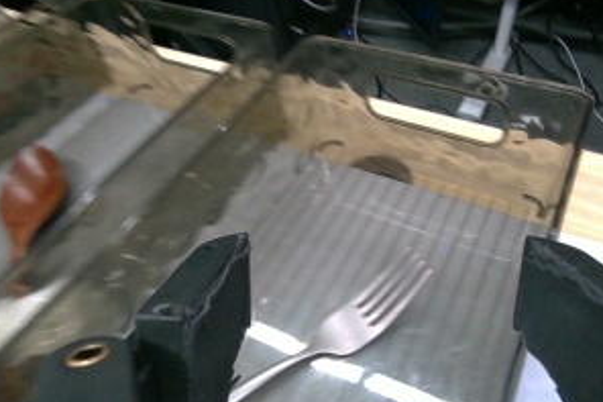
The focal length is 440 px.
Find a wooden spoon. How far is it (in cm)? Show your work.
Pixel: (35, 184)
Opposite edges: (10, 236), (52, 152)
Apparent size = sqrt((52 - 10)^2 + (236 - 152)^2) = 94 px
Real size ≈ 6.1 cm
Depth = focal length * real size / apparent size = 440 * 6.1 / 94 = 28.6 cm
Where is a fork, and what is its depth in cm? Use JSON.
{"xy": [359, 321], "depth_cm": 22.1}
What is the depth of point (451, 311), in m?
0.223
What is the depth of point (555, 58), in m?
1.450
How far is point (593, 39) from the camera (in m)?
1.491
